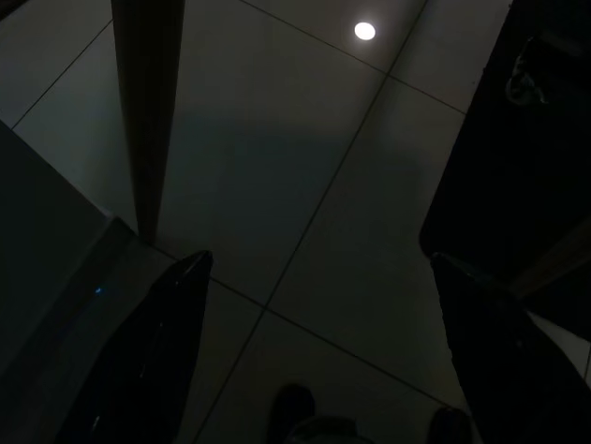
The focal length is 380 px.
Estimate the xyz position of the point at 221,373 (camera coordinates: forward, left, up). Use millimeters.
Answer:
(620, 124, -252)

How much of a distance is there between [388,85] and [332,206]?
1.084 feet

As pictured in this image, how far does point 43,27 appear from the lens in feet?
2.68

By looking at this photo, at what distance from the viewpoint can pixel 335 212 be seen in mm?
751

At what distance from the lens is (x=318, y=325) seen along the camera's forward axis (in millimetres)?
665

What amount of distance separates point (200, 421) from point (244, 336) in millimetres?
147

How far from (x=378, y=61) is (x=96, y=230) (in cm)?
69.7

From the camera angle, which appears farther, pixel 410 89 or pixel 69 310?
pixel 410 89

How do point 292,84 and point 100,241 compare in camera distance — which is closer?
point 100,241

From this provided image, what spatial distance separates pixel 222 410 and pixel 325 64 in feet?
2.43

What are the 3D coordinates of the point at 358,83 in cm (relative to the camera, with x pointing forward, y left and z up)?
(85.3, -14.4, 31.7)

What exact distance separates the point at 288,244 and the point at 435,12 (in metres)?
0.70

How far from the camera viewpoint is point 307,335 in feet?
2.16

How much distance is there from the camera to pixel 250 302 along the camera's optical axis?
668mm

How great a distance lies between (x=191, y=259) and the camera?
10.0cm

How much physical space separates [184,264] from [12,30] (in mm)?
1021

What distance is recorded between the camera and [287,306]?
0.67m

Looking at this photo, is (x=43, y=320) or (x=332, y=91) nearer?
(x=43, y=320)

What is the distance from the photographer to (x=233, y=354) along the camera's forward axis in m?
0.63

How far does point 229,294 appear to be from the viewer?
0.67 m

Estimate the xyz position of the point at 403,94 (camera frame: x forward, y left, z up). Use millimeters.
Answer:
(851, -246, 293)
